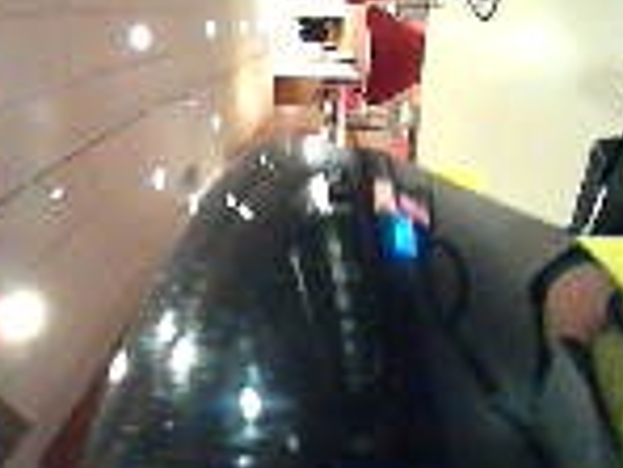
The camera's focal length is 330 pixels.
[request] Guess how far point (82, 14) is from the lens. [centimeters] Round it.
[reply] 167 cm
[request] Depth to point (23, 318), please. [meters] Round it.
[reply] 1.89 m
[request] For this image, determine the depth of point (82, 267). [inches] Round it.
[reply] 97 in
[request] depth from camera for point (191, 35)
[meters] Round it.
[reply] 3.35 m
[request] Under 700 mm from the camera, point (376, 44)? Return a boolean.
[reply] false
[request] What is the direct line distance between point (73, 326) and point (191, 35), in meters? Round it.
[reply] 3.53 m
